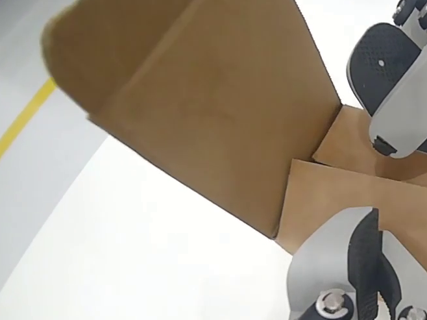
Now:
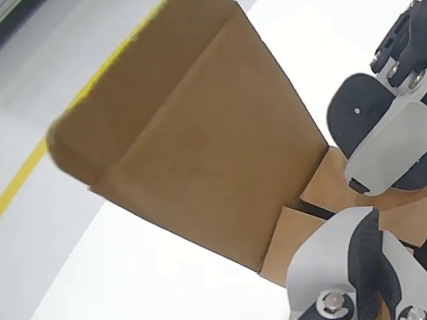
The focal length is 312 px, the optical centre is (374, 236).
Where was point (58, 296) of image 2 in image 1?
[47, 244]
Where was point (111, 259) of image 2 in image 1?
[104, 208]
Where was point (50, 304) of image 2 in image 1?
[39, 252]
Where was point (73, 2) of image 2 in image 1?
out of view
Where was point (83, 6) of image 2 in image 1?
out of view
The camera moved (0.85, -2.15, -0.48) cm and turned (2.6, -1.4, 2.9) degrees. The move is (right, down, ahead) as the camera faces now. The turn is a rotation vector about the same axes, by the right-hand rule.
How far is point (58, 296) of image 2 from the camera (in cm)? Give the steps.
Same point in image 1: (47, 244)
Lens distortion: too large to triangulate
Depth by eye ≈ 26.1 cm
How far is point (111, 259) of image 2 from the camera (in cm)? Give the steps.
Same point in image 1: (104, 208)
Lens distortion: too large to triangulate
Depth by eye ≈ 26.7 cm
